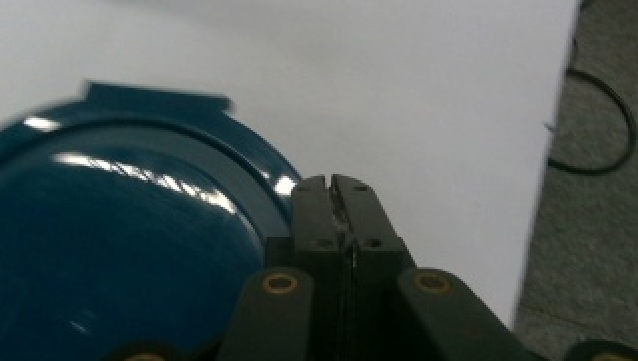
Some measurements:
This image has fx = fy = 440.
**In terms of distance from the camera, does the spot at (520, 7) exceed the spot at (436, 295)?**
yes

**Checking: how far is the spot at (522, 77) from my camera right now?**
228 mm

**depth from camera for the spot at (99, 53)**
225 mm

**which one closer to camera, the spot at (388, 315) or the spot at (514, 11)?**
the spot at (388, 315)

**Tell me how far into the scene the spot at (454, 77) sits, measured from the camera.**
227 mm

